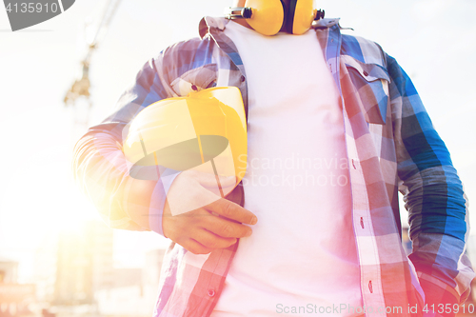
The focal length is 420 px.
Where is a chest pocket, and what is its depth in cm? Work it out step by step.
Pixel: (369, 88)
Endpoints: (352, 57), (384, 124)
Apparent span = sqrt((384 - 352)**2 + (124 - 57)**2) = 74 px
True span ~ 14.4 cm
Distance from the camera = focal length * true span / apparent span = 420 * 14.4 / 74 = 81.7 cm
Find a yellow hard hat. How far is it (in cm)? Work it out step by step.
Pixel: (189, 135)
Endpoints: (123, 149), (246, 124)
Apparent span = sqrt((246 - 123)**2 + (149 - 124)**2) = 126 px
True span ~ 19.6 cm
Distance from the camera = focal length * true span / apparent span = 420 * 19.6 / 126 = 65.3 cm
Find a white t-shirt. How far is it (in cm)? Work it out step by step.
Pixel: (291, 185)
Endpoints: (286, 33), (297, 313)
Apparent span = sqrt((297 - 286)**2 + (313 - 33)**2) = 280 px
True span ~ 47.3 cm
Distance from the camera = focal length * true span / apparent span = 420 * 47.3 / 280 = 71.0 cm
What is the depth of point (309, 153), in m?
0.722
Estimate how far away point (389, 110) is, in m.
0.821
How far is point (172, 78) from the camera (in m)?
0.857
